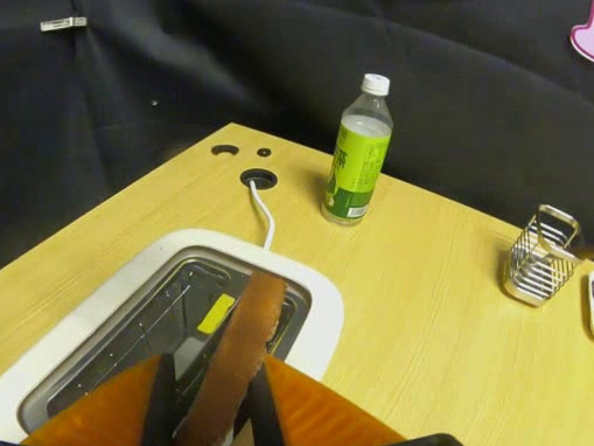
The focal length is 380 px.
camera to the wooden worktop near [452, 359] distance pls
Answer in a sentence. The wooden worktop near [452, 359] lies at roughly 35.0 cm from the camera.
The white toaster near [318, 294]: more than 29 cm from the lens or not? True or false? false
Hey, which is nearer the camera, the surface at [521, 262] or the surface at [223, 146]? Answer in a sentence. Of the surface at [521, 262] and the surface at [223, 146], nearest the camera position is the surface at [521, 262].
What distance is the surface at [328, 235] from the camera at? Answer in a sentence. The surface at [328, 235] lies at roughly 48.9 cm from the camera.
100 cm — is the surface at [170, 39] closer than that to the camera? True or false? true
